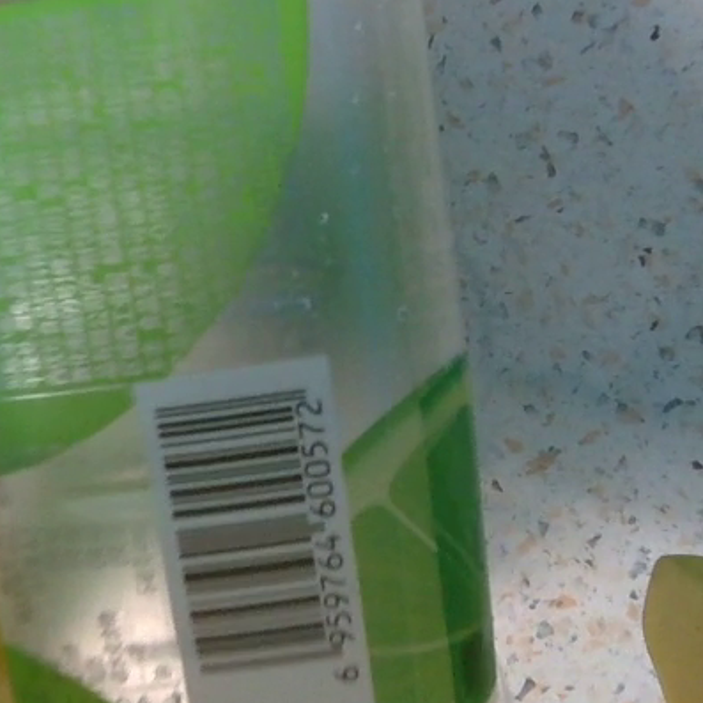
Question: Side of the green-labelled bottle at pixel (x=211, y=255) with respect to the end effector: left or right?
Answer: Left.

